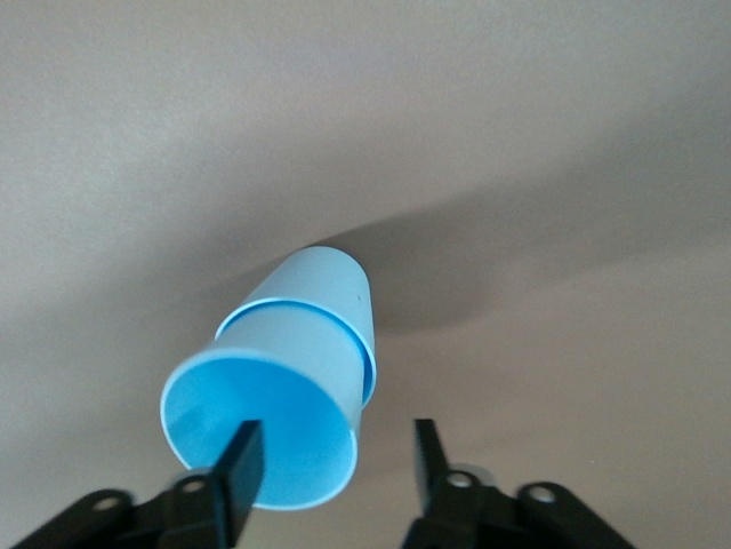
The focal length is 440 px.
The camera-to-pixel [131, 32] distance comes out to 21.4cm.
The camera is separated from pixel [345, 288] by 20.6cm.
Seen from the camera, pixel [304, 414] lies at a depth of 17.7cm.
